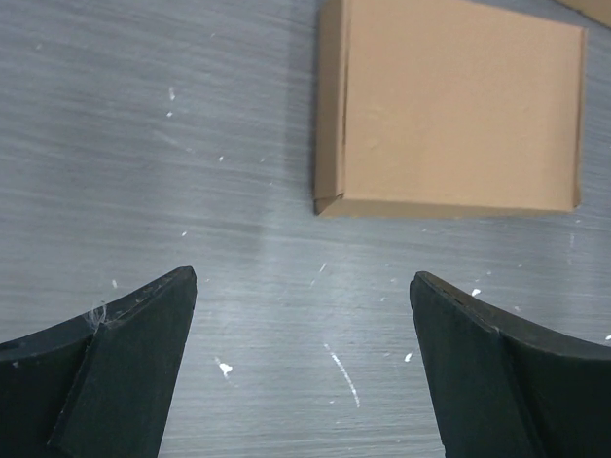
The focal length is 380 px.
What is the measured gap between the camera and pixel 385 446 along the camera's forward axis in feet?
1.29

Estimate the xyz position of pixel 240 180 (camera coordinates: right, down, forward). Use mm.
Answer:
(-58, -43, 341)

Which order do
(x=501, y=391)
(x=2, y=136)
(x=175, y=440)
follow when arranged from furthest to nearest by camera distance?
(x=175, y=440)
(x=2, y=136)
(x=501, y=391)

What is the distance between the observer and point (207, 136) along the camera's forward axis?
1.088 ft

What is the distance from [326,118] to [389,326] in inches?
8.51

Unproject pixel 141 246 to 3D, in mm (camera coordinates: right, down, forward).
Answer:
(-138, 15, 318)

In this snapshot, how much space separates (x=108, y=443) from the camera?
86mm

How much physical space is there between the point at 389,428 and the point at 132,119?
386mm

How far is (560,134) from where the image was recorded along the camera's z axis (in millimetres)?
372

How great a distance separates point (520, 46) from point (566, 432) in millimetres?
387

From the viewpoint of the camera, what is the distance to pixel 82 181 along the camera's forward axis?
30.4 centimetres

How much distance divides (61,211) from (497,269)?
436mm

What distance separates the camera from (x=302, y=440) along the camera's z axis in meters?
0.37

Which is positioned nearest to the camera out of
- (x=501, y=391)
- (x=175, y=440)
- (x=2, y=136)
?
(x=501, y=391)

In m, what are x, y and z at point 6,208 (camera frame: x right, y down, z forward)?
(-0.230, -0.016, 0.289)

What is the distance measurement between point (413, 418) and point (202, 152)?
34.5 cm

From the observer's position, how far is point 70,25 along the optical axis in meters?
0.30

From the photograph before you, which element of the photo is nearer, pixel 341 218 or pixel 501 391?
pixel 501 391

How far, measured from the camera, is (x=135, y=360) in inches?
3.89

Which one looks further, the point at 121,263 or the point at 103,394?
the point at 121,263

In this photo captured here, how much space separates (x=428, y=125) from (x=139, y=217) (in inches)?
10.10

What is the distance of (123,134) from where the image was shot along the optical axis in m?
0.31

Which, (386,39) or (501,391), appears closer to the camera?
(501,391)
